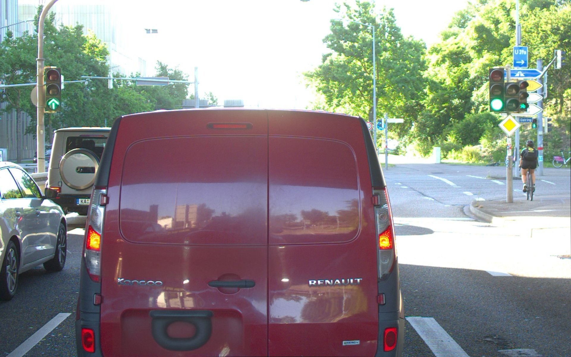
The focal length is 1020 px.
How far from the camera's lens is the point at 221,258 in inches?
202

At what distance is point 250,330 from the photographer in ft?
16.7

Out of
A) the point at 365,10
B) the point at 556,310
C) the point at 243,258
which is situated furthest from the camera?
the point at 365,10

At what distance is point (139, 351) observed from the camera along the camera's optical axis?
512 cm

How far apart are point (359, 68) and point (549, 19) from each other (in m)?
13.6

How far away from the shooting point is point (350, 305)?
514 cm

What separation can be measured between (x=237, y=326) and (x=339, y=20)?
70843 millimetres

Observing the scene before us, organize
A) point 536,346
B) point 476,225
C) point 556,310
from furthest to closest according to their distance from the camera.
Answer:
1. point 476,225
2. point 556,310
3. point 536,346

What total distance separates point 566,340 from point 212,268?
4.52m

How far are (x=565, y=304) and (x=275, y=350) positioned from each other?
6094mm

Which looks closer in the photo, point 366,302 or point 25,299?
point 366,302

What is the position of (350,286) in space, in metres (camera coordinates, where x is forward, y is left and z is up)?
(5.13, -0.34, -0.56)

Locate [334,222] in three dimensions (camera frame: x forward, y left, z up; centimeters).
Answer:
(514, -26, -24)

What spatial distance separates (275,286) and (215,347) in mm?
424

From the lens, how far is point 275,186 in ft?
16.8

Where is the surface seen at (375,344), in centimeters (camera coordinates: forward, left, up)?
(518, -47, -86)

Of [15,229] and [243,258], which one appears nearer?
[243,258]

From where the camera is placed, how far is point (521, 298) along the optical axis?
35.6ft

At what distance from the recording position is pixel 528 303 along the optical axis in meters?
10.5

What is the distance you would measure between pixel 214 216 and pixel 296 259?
462 millimetres

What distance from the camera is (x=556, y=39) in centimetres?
6911

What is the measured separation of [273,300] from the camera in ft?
16.7

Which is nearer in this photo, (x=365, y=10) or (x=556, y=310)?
(x=556, y=310)
